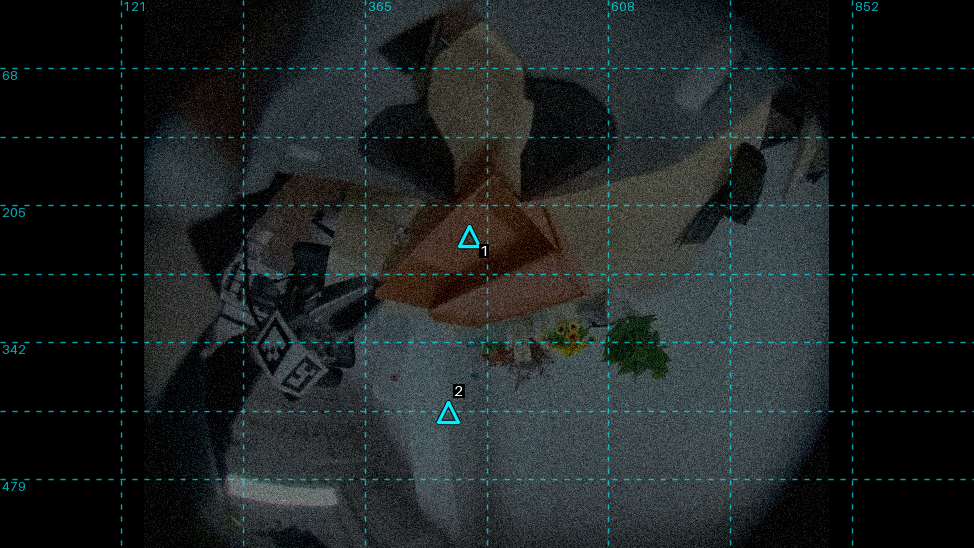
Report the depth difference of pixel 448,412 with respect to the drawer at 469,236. The distance from the camera to pixel 448,412 exceeds that to the drawer at 469,236 by 24.4 inches.
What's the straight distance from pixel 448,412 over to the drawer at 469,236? Going straight from pixel 448,412 to the drawer at 469,236 covers 44.7 inches.
